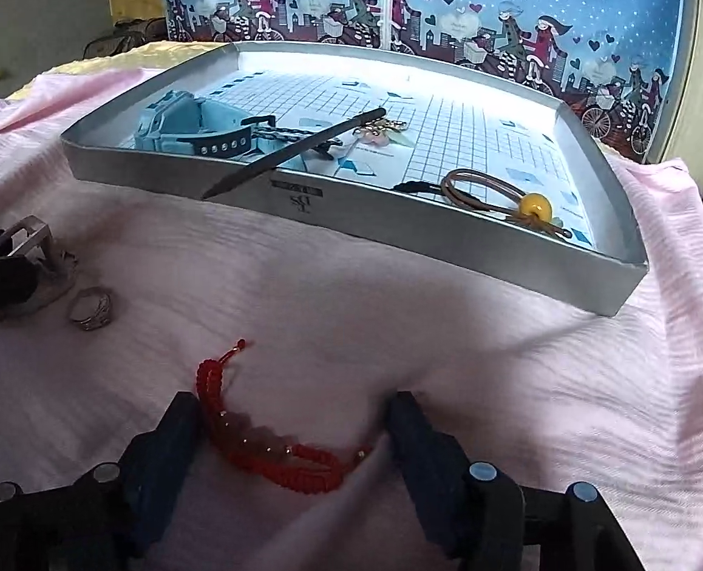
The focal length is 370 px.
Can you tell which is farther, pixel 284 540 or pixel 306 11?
pixel 306 11

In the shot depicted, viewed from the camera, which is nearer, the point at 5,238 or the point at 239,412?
the point at 239,412

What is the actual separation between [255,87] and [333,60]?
89 mm

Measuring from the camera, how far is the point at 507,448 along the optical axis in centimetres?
9.7

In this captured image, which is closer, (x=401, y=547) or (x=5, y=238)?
(x=401, y=547)

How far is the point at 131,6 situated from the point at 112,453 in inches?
68.17

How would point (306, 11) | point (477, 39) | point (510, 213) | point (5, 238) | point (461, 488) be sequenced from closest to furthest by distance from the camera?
point (461, 488), point (5, 238), point (510, 213), point (477, 39), point (306, 11)

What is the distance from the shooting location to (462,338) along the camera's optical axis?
0.427 feet

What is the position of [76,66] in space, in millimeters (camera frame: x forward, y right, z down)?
(446, -467, -410)

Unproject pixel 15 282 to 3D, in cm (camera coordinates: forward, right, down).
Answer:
(9.5, -12.1, -0.3)

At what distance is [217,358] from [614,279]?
6.47 inches

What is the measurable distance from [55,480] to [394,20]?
3.316 ft

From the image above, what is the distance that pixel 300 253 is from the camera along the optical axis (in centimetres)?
15.7

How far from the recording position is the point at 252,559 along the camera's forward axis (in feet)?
0.234

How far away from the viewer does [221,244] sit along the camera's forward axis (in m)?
0.157

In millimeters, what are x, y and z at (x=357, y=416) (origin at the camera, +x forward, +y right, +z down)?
(105, 2, 38)

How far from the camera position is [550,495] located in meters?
0.068

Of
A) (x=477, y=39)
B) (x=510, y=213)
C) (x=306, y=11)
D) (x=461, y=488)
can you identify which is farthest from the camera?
(x=306, y=11)

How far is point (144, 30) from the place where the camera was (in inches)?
37.13

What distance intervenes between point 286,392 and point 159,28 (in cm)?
145.1

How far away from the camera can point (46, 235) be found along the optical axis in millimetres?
115

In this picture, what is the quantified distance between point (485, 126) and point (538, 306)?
19.1 centimetres

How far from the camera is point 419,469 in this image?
0.269ft
